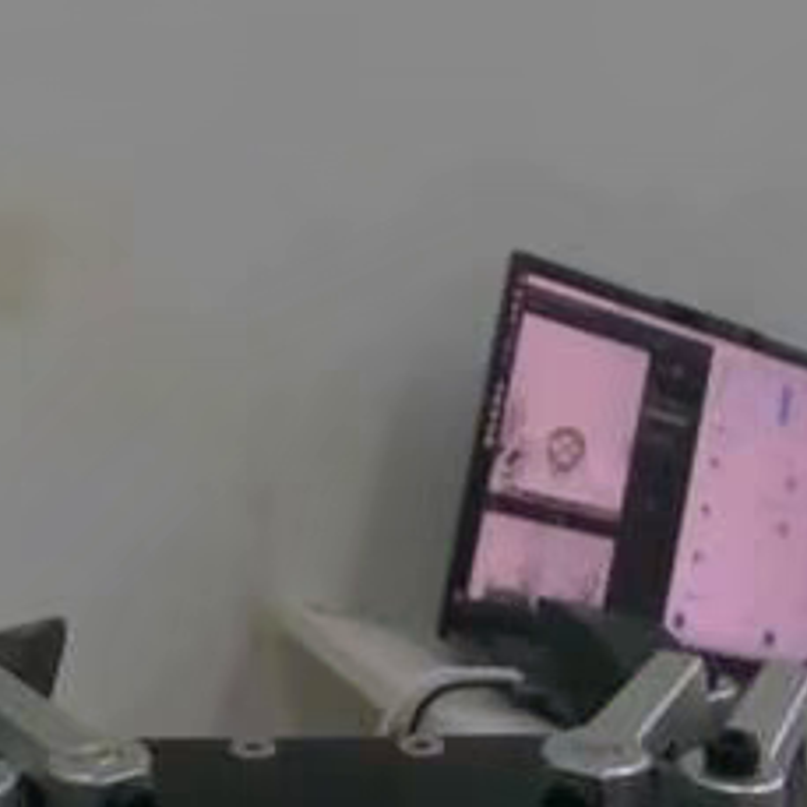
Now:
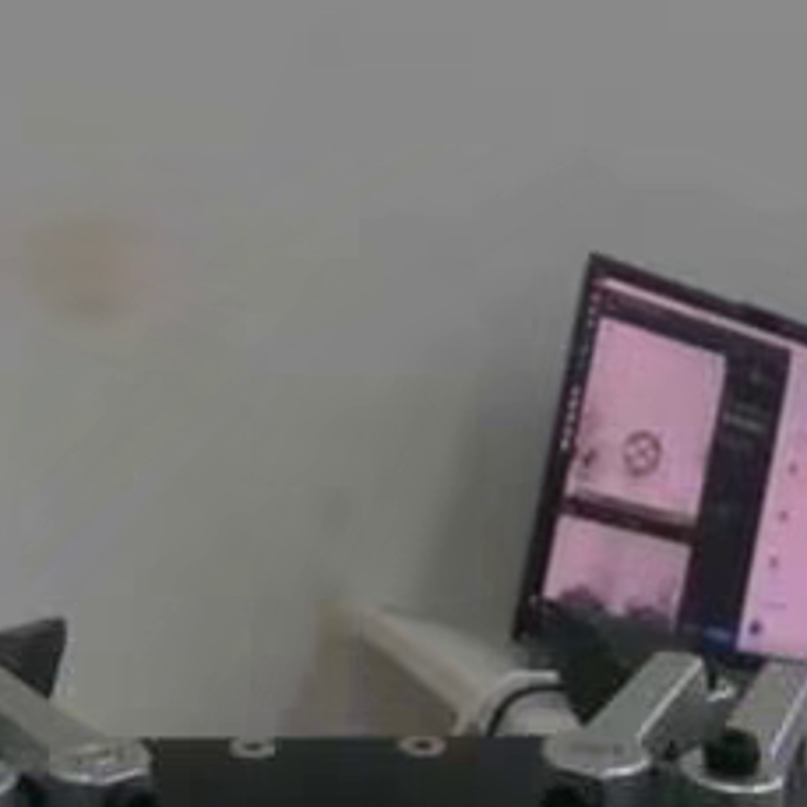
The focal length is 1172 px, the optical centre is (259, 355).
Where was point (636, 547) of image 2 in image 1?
[560, 542]
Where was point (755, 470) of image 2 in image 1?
[678, 465]
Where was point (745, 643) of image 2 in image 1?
[675, 635]
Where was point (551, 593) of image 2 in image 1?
[476, 589]
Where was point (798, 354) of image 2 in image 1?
[719, 349]
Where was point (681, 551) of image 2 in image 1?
[606, 545]
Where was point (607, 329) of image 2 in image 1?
[531, 325]
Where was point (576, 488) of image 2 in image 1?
[500, 484]
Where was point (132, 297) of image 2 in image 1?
[50, 296]
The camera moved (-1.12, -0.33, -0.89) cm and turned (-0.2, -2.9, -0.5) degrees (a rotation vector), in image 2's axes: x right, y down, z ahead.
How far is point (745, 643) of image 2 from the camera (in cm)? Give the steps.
Match in image 1: (675, 635)
Lens distortion: small
Corrected for the turn = (675, 635) rotated by (0.2, 2.9, 0.5) degrees = (740, 640)
Shift in x = 740 − 745 = -5 px, too small to triangulate
Estimated depth ≈ 76.9 cm
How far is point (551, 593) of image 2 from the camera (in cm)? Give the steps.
Match in image 1: (476, 589)
Lens distortion: small
Corrected for the turn = (476, 589) rotated by (0.2, 2.9, 0.5) degrees = (536, 589)
Shift in x = 536 − 551 = -15 px
Pixels from centre = 536 − 259 = 277 px
Depth = (focal length × move right − pixels from centre × move ahead) ÷ shift = (1172 × (-1.12) − 277 × (-0.89)) ÷ (-15) = (-1312.64 − (-246.53)) ÷ (-15) = -1066.11 ÷ (-15) = 71.1 cm
